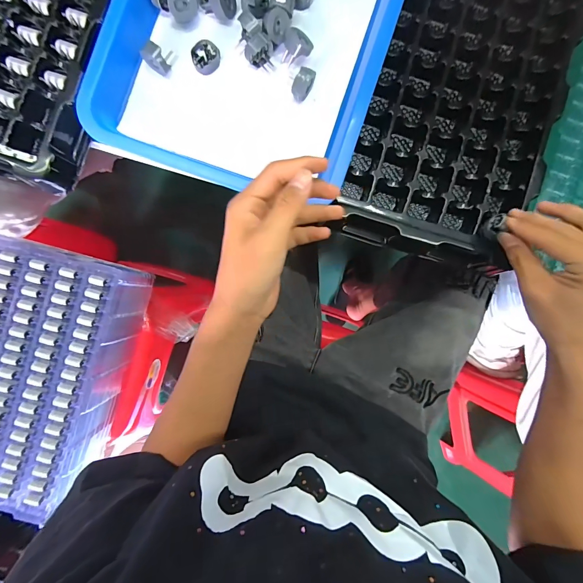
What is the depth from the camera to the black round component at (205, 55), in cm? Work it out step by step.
Edge pixels: (205, 39), (205, 75)
Real span parallel to the image plane ~ 3.7 cm
Apparent span = 75 - 39 = 36 px
Focal length ~ 310 px
Distance = focal length * real span / apparent span = 310 * 3.7 / 36 = 31.9 cm
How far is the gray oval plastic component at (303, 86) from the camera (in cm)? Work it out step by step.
Edge pixels: (310, 68), (294, 100)
Real span parallel to the image plane ~ 3.6 cm
Apparent span = sqrt((310 - 294)**2 + (100 - 68)**2) = 36 px
Distance = focal length * real span / apparent span = 310 * 3.6 / 36 = 31.0 cm
